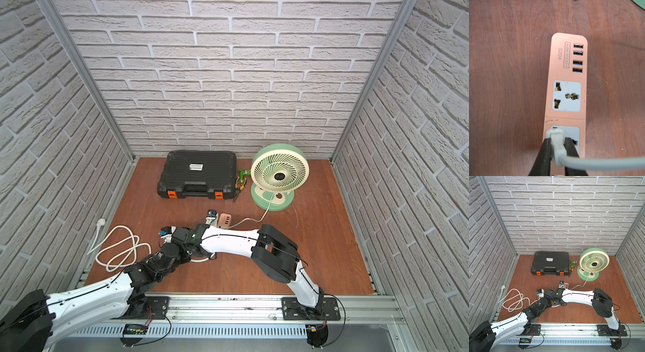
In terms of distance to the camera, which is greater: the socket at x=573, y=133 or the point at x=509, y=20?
That's the point at x=509, y=20.
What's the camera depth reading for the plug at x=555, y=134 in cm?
It's 9.3 cm away.
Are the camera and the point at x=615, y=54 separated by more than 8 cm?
Yes
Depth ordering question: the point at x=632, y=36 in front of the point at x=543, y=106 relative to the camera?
No
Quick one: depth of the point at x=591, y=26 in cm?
The camera is 18.7 cm from the point at x=591, y=26.
